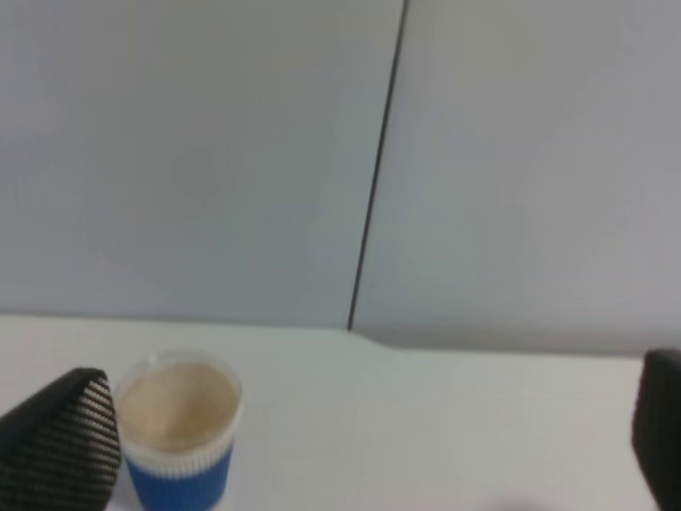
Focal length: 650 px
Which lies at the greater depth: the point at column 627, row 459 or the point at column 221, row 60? It's the point at column 627, row 459.
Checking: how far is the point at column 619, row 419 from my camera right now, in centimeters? Approximately 55.3 centimeters.
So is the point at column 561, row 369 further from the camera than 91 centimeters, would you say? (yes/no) no
